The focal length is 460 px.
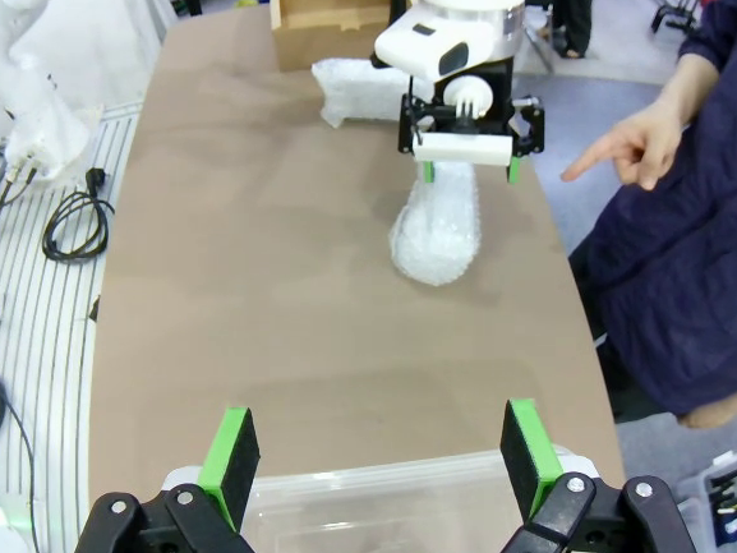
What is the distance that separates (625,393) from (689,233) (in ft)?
1.039

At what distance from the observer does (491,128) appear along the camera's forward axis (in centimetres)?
36.5

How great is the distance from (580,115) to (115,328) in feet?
6.996

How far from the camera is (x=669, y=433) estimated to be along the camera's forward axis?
130.9 cm

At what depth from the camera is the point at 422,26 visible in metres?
0.334

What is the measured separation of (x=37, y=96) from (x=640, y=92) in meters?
2.640

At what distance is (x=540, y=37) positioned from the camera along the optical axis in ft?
7.440

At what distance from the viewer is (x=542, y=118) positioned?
1.381 feet

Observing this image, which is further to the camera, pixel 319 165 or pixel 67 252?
pixel 67 252

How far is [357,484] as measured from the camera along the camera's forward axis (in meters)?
0.363

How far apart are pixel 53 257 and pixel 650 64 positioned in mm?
3049

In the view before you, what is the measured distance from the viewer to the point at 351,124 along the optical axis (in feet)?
2.160

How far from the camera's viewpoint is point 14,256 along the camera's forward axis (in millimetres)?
721

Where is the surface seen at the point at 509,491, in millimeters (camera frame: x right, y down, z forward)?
(144, 220, 429)

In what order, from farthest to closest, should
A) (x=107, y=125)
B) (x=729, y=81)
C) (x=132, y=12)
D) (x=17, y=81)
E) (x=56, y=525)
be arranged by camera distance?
(x=132, y=12), (x=107, y=125), (x=17, y=81), (x=56, y=525), (x=729, y=81)

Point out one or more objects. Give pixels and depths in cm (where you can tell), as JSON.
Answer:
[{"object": "cardboard box", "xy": [334, 13], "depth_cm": 79.9}, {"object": "clear plastic bin", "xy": [385, 479]}]

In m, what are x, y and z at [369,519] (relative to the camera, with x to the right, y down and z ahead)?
(0.001, 0.241, 0.421)

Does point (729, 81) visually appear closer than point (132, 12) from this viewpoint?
Yes
